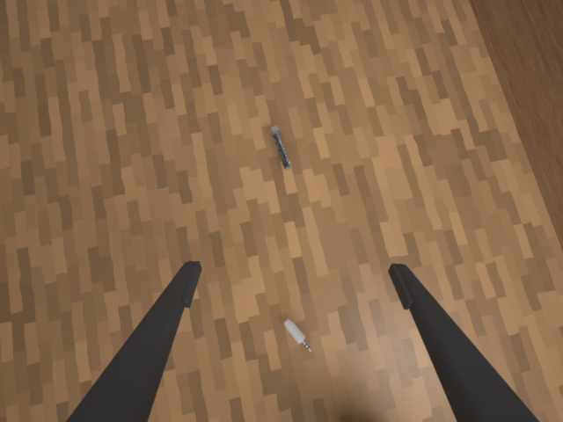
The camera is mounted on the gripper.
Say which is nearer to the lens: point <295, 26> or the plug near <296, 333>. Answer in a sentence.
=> The plug near <296, 333> is nearer the lens.
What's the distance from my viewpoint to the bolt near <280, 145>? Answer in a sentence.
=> The bolt near <280, 145> sits about 0.259 m away.
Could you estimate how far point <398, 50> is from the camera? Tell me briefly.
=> About 0.291 m.
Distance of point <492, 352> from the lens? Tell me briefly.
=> Roughly 0.247 m.
